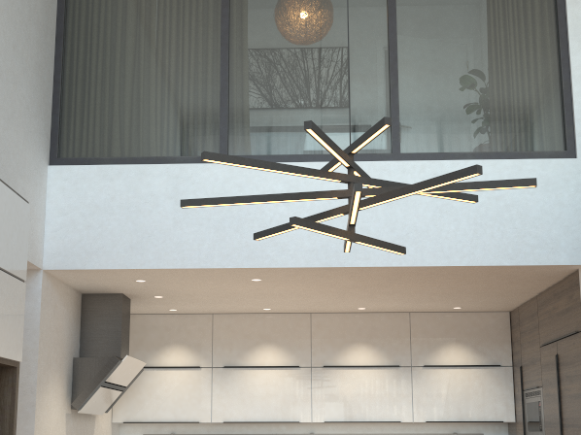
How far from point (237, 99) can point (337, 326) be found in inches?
98.7

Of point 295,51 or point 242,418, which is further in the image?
point 242,418

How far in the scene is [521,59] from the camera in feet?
19.2

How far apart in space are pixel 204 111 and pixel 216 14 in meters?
0.70

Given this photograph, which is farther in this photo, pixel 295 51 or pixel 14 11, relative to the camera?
pixel 295 51

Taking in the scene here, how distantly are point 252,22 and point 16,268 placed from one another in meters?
2.69

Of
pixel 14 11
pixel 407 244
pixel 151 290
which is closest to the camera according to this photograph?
pixel 14 11

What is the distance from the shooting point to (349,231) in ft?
9.35

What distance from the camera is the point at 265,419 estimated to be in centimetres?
727

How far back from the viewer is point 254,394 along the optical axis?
7332mm

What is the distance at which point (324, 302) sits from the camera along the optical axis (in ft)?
22.7

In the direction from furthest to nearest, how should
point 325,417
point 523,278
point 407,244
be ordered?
point 325,417, point 523,278, point 407,244

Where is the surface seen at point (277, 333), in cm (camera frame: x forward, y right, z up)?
(746, -11, -101)

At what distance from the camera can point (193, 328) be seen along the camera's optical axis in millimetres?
7484

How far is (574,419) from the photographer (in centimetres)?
562

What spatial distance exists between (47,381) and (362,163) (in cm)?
250

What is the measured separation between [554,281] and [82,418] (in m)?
3.58

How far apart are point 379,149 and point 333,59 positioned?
70 cm

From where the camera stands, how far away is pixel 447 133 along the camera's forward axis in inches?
225

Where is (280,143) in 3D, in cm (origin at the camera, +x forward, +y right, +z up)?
(574, -7, 49)

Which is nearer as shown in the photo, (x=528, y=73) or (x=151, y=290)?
(x=528, y=73)

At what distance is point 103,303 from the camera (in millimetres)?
6425

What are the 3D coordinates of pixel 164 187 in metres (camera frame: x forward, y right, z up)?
(5.63, -0.82, 0.19)
